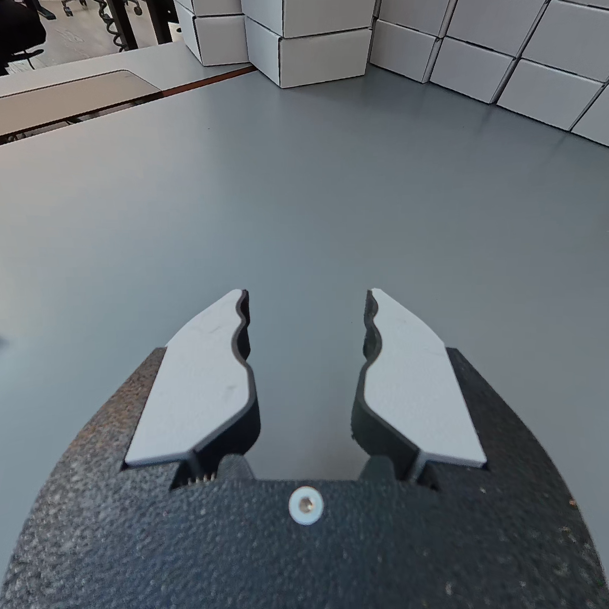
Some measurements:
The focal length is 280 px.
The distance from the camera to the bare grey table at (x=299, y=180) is 12 inches.
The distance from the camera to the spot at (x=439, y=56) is 17 inches.
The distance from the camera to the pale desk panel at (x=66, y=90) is 15 inches.
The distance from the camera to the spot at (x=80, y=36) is 100 inches.
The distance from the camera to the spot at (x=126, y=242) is 9 inches.
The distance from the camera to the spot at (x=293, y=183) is 11 inches.
